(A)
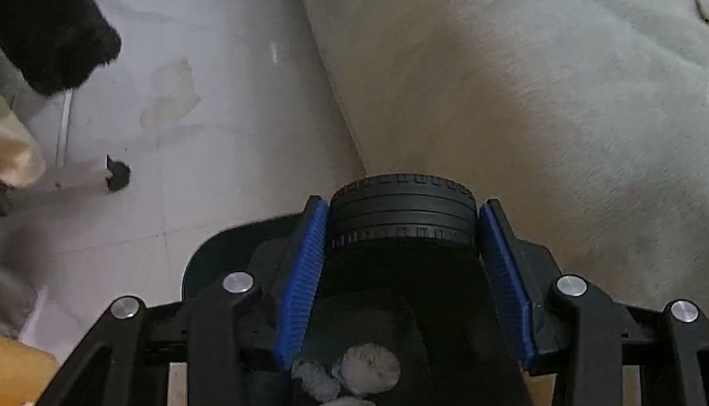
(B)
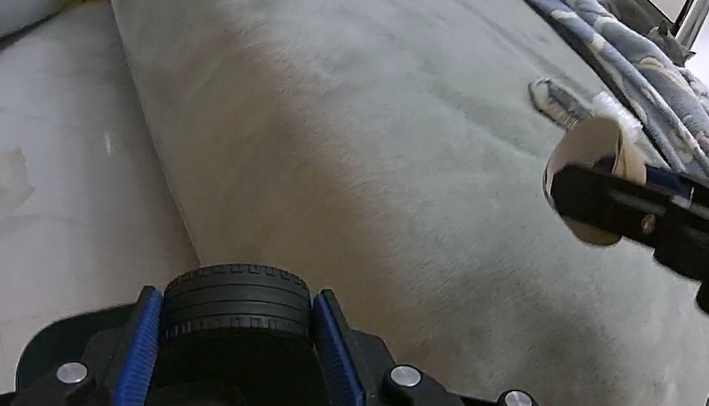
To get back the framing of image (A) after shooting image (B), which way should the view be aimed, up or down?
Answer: down
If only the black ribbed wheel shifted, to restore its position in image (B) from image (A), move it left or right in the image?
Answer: left
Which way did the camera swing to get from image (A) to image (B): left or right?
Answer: right
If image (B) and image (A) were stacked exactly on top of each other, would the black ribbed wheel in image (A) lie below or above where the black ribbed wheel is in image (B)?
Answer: above
